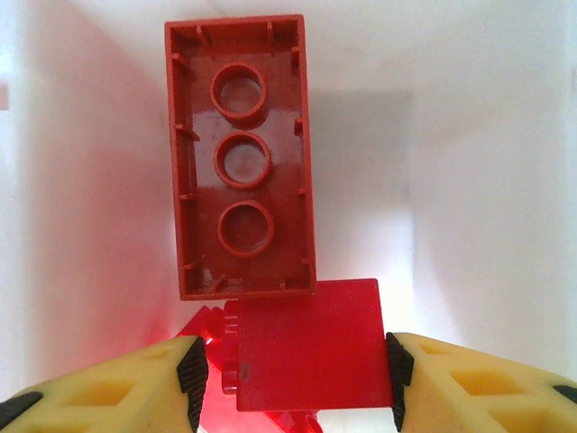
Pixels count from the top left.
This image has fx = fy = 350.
**Question:** To turn away from the white container located at column 487, row 180, should the wrist camera pan right or left?
**Answer:** left

**Question:** Someone directly in front of the camera, looking back at it, wants to face the white container located at column 487, row 180. Should they turn left or right?
**Answer:** left

